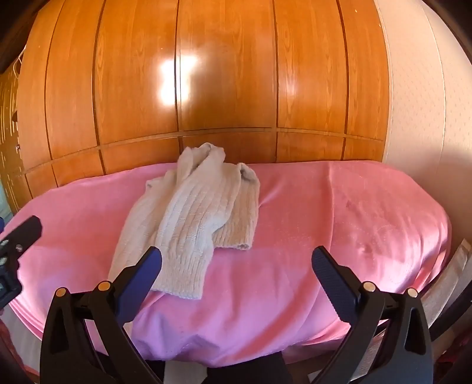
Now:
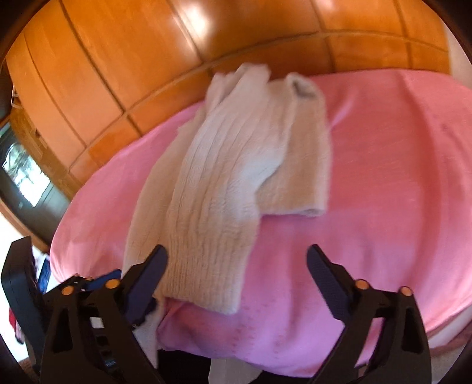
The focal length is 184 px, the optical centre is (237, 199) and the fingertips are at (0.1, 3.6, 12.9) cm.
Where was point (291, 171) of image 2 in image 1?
[232, 226]
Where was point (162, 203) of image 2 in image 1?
[144, 232]
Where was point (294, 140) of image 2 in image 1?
[235, 210]
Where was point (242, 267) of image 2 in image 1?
[204, 273]
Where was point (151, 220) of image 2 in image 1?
[136, 241]
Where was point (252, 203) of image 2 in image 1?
[210, 240]
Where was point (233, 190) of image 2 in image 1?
[201, 230]
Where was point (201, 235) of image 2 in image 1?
[179, 252]
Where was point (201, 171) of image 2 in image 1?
[178, 217]
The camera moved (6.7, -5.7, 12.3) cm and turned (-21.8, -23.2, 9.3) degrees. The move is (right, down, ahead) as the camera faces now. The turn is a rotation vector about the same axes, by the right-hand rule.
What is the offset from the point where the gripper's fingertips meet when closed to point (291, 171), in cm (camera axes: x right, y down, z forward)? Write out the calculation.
Match in image 1: (232, 226)
Lens distortion: too large to triangulate
Depth by eye ≈ 19.9 cm
Right of the camera ≈ 6.0 cm
Down from the camera ≈ -3.2 cm
Offset = (right, down, depth) - fingertips = (6.0, -3.2, 19.9) - (0.1, 3.6, 12.9) = (5.9, -6.8, 7.0) cm
Between the fingers? no
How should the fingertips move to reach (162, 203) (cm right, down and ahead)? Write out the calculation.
Match in image 1: (144, 232)
Lens distortion: too large to triangulate
Depth by eye ≈ 23.1 cm
Right of the camera ≈ -10.1 cm
Down from the camera ≈ 0.5 cm
Offset = (right, down, depth) - fingertips = (-10.1, 0.5, 23.1) - (0.1, 3.6, 12.9) = (-10.2, -3.1, 10.2) cm
Between the fingers? no
